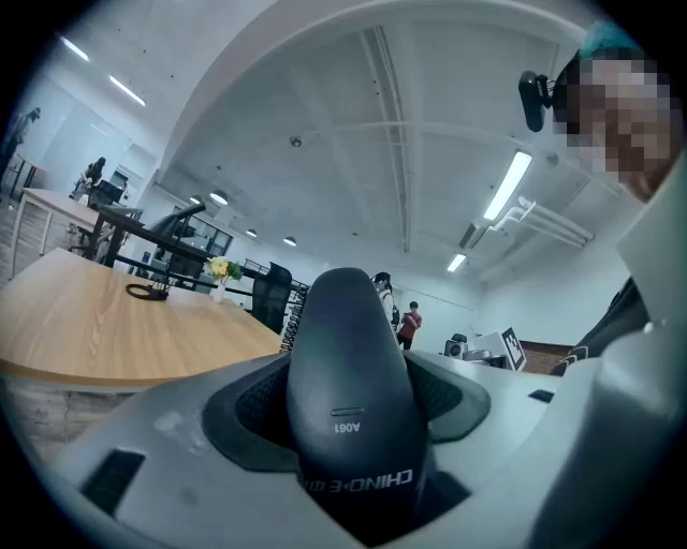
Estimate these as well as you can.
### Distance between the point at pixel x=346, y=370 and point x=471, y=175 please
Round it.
10 feet

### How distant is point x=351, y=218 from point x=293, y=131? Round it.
9 feet

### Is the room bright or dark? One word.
Bright

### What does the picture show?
A fisheye view of a bright office-like room with tables, a few people, and a dark rounded device part in the foreground.

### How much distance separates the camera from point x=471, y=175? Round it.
6 feet

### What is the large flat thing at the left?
It is a table with a light wooden top.

